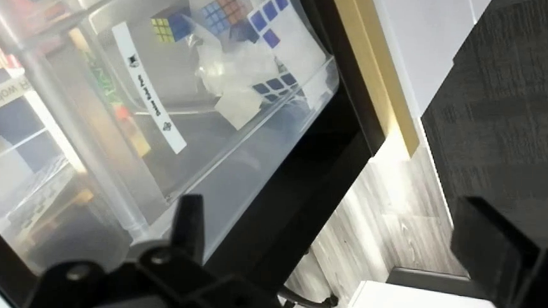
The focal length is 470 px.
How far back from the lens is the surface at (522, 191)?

1521mm.

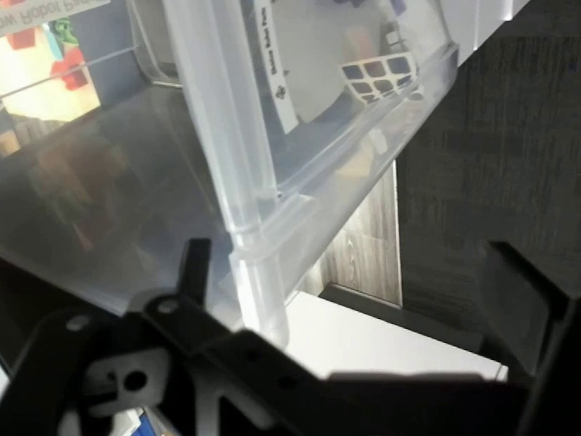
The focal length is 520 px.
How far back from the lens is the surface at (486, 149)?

1457mm.

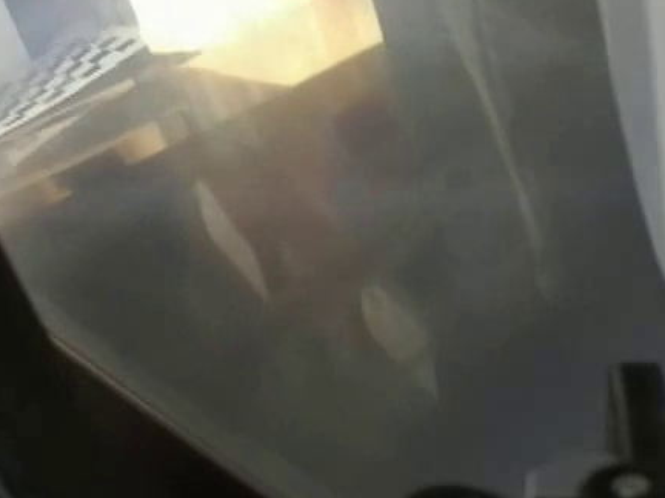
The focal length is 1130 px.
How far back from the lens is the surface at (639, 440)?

137mm.

